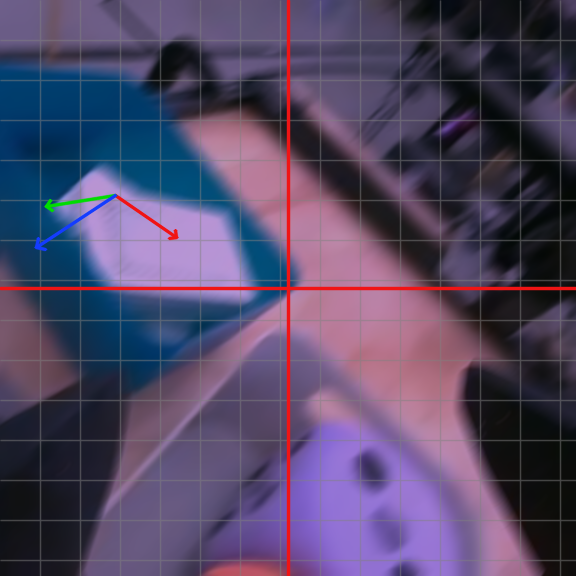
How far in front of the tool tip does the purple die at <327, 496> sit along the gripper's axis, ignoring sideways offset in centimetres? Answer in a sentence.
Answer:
In the pointing direction, the distance still to close between the jaws and the purple die at <327, 496> is 6.1 centimeters.
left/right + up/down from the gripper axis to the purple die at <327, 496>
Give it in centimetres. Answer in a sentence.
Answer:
Lining up the fingers on the purple die at <327, 496> means moving them 2.1 centimeters right and 8.3 centimeters down.
